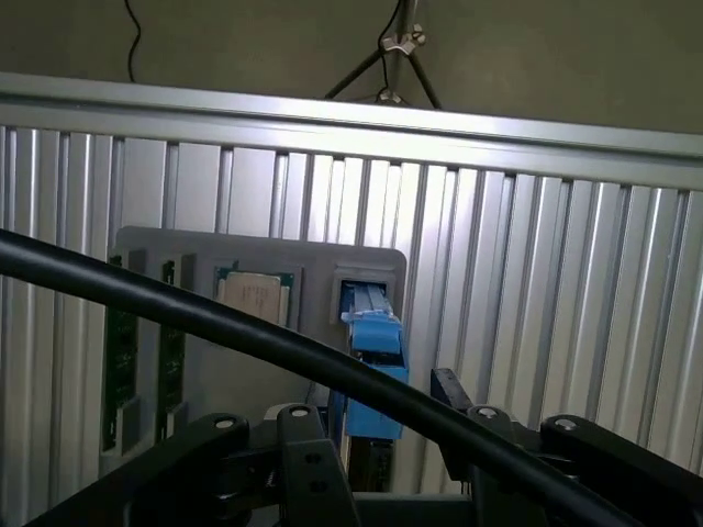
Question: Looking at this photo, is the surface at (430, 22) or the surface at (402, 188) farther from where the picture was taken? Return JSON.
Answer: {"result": "surface at (430, 22)"}

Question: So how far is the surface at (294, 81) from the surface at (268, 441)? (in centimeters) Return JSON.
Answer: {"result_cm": 117.0}

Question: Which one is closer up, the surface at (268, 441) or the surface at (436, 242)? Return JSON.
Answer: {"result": "surface at (268, 441)"}

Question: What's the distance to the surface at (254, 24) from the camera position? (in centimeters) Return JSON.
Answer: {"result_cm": 113.5}

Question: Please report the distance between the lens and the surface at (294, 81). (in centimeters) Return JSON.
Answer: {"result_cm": 113.5}

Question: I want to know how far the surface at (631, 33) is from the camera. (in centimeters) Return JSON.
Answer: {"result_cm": 113.6}

